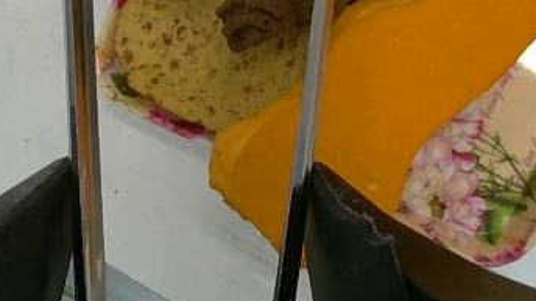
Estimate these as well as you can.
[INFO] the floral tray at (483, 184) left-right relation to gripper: Right
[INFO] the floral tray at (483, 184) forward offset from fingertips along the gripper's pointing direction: 0.060 metres
